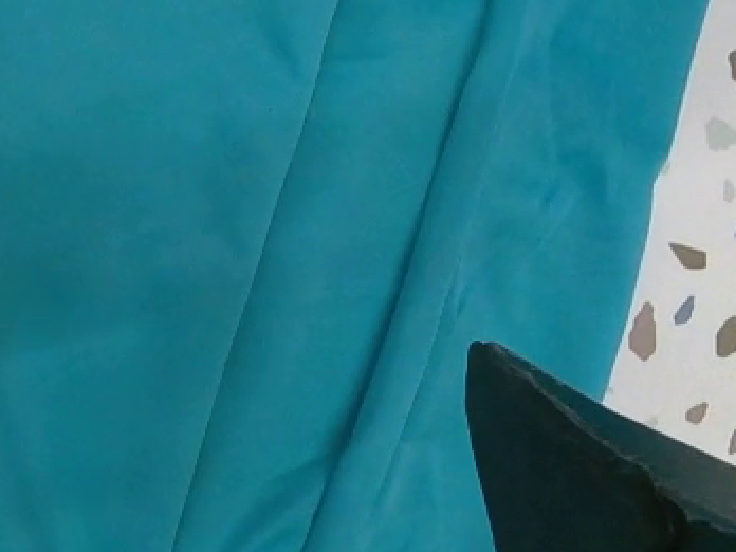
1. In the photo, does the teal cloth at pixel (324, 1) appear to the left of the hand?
No
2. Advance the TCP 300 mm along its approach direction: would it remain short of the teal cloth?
No
